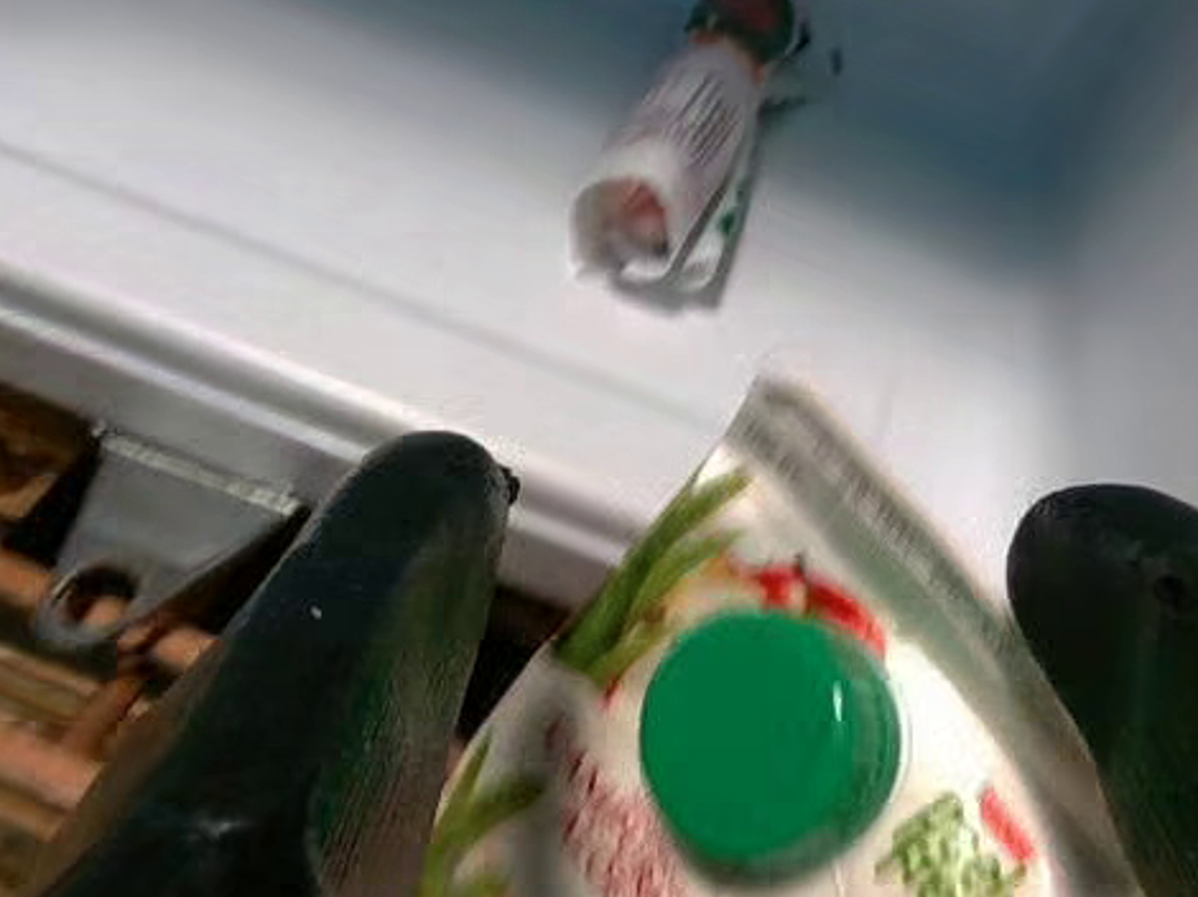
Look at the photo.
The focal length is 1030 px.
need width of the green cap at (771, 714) 0.03 m
